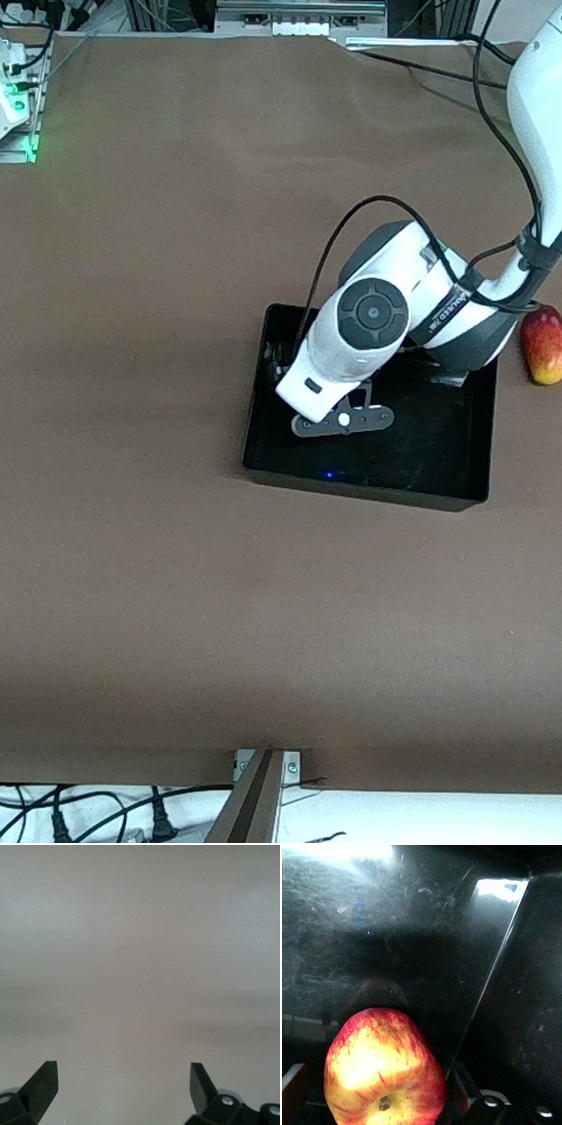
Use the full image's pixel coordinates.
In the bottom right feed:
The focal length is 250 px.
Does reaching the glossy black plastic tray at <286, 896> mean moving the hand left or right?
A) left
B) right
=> A
